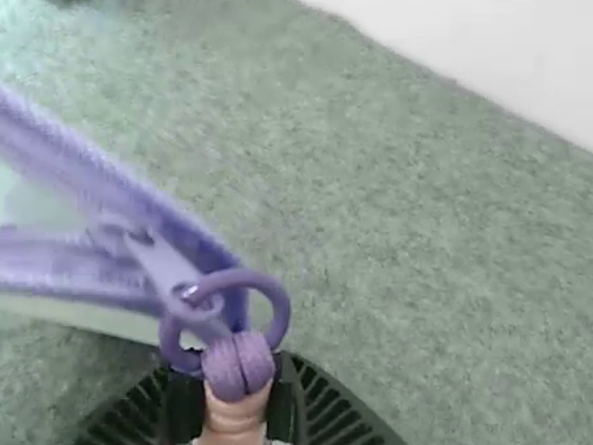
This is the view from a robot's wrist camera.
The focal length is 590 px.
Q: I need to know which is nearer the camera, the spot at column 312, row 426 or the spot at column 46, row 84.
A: The spot at column 312, row 426
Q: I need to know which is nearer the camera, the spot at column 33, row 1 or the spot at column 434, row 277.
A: The spot at column 434, row 277
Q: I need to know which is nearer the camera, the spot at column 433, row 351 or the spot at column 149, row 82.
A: The spot at column 433, row 351
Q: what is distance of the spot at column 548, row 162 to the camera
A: About 15.1 in
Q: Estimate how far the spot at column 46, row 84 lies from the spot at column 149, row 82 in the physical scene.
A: About 2.6 in
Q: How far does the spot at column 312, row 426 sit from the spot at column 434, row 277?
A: About 9.1 in
